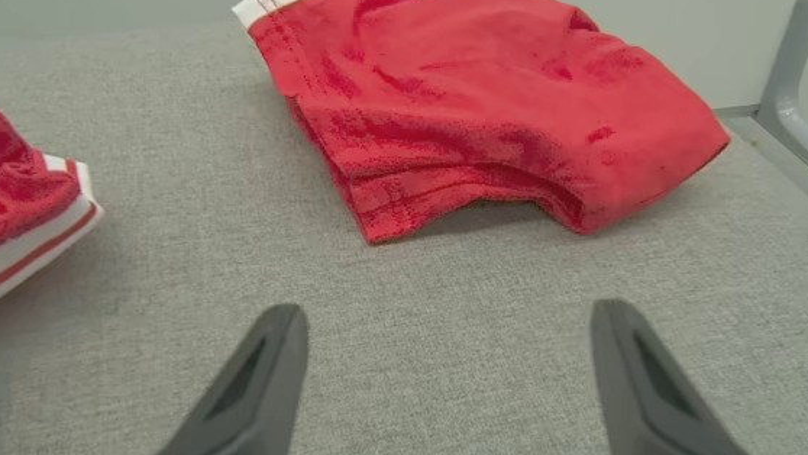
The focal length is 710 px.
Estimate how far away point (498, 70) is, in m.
0.291
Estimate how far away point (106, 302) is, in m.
0.235
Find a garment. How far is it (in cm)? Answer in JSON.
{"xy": [464, 93], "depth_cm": 26.7}
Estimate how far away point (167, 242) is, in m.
0.259
